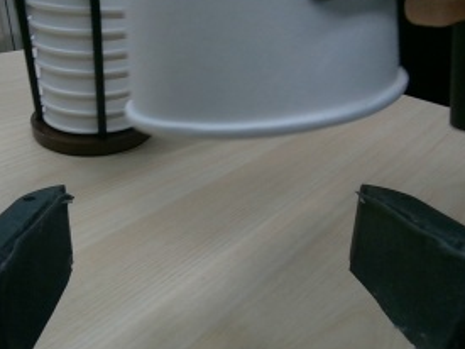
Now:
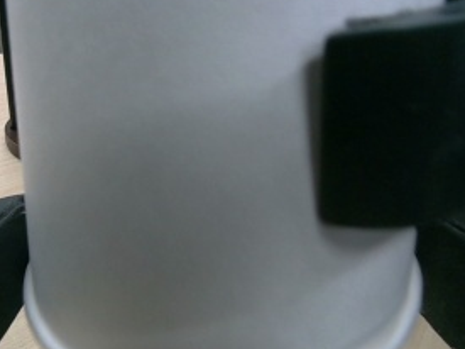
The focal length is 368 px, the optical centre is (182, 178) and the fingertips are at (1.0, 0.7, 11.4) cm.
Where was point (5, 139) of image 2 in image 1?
[32, 131]
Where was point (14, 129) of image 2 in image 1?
[40, 118]
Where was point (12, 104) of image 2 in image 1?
[37, 97]
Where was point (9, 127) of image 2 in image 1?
[34, 119]
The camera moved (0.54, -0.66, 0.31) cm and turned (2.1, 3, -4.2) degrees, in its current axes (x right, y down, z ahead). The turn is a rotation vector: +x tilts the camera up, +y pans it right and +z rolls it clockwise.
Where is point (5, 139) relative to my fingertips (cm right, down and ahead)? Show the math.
Match in image 1: (32, 131)
Lens distortion: small
Without the rotation = (32, 131) rotated by (-2.1, -3, 4.2) degrees = (13, 132)
Shift in x = 13 - 5 = 8 px, too small to triangulate
Depth ≈ 29.1 cm
Right of the camera = (x - centre x) * depth / focal length = (5 - 182) * 29.1 / 368 = -14.0 cm
Down from the camera = (y - centre y) * depth / focal length = (139 - 178) * 29.1 / 368 = -3.1 cm
Offset = (right, down, depth) - fingertips = (-14.0, -3.1, 29.1) - (1.0, 0.7, 11.4) = (-15.0, -3.8, 17.7) cm
Between the fingers? no
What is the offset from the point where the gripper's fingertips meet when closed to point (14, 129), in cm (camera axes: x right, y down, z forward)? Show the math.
Match in image 1: (40, 118)
Lens distortion: small
Without the rotation = (40, 118) rotated by (-2.1, -3, 4.2) degrees = (23, 120)
Shift in x = 23 - 14 = 9 px, too small to triangulate
Depth ≈ 29.3 cm
Right of the camera = (x - centre x) * depth / focal length = (14 - 182) * 29.3 / 368 = -13.4 cm
Down from the camera = (y - centre y) * depth / focal length = (129 - 178) * 29.3 / 368 = -3.9 cm
Offset = (right, down, depth) - fingertips = (-13.4, -3.9, 29.3) - (1.0, 0.7, 11.4) = (-14.4, -4.6, 17.9) cm
Between the fingers? no
